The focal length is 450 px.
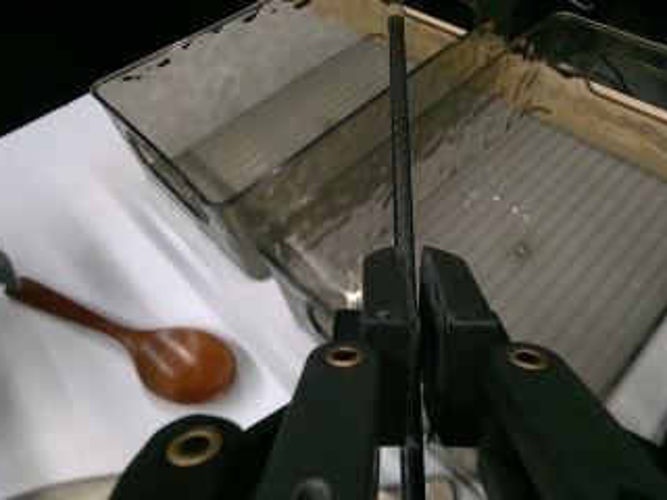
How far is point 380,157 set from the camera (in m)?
0.251

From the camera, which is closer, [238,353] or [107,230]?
[238,353]

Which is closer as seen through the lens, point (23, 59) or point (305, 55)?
point (305, 55)

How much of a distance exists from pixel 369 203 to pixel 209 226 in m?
0.096

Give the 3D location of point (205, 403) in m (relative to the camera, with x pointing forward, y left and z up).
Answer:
(0.250, 0.069, -0.083)

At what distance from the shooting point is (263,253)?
20.6 cm

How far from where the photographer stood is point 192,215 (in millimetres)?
304

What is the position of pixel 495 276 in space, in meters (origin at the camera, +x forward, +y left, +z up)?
(0.267, -0.098, -0.016)

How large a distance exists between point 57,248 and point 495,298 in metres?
0.301

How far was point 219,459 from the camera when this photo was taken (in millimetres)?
54

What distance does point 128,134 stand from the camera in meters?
0.293

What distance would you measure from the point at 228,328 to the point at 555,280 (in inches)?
7.74

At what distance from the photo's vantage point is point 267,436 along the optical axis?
0.063 m

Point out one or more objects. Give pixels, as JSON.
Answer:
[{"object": "chopstick", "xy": [399, 134]}]

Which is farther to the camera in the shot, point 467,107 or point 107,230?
point 107,230

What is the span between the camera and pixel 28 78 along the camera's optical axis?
48.0 centimetres

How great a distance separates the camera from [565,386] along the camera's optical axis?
5.9 centimetres

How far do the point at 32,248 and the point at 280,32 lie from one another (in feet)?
0.823
